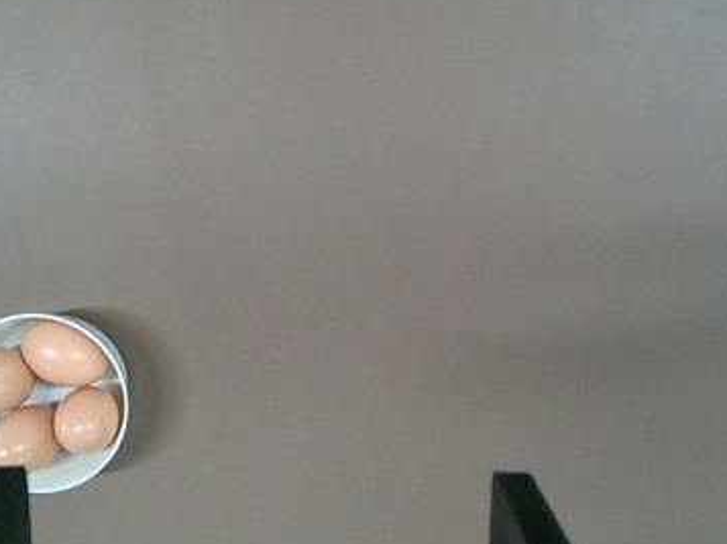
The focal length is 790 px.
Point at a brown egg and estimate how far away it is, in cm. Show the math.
Position in the image: (90, 412)
Opposite edges: (56, 420), (119, 420)
Size in the image = 119 - 56 = 63 px
True size ≈ 4.0 cm
Distance from the camera = focal length * true size / size in the image = 790 * 4.0 / 63 = 50.2 cm
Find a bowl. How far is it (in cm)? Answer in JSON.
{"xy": [66, 473], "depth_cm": 51.9}
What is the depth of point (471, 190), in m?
0.538
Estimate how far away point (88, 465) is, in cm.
51.6
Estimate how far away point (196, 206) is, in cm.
54.1
